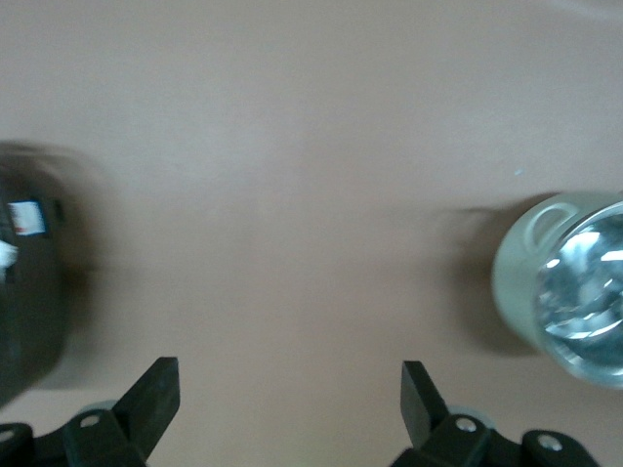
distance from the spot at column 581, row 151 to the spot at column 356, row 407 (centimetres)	53.9
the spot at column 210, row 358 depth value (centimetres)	63.4
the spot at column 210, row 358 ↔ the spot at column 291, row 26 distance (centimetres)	53.7
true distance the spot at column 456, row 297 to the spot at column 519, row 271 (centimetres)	12.6
